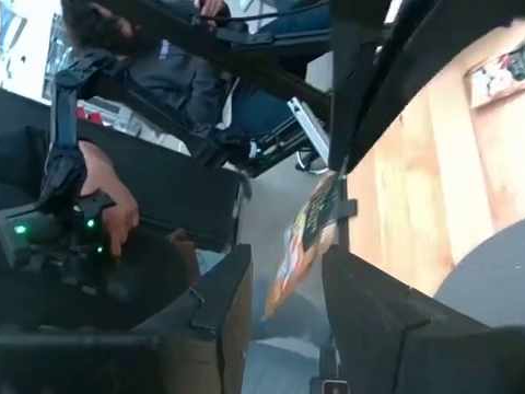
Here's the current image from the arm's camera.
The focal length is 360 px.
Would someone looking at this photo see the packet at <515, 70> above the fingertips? yes
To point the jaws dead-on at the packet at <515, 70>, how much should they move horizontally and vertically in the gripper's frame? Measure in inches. right by 11 inches and up by 2 inches
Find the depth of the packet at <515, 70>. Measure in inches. roughly 15 inches
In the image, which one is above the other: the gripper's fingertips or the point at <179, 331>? the gripper's fingertips
